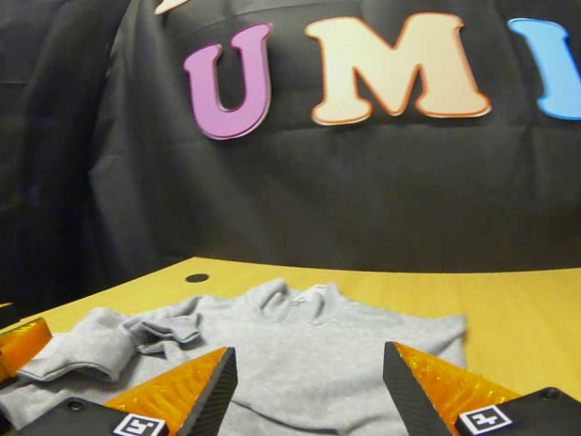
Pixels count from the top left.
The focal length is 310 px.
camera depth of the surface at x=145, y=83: 0.827 metres
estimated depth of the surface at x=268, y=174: 0.710 metres
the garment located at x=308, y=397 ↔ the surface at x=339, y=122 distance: 0.572 metres
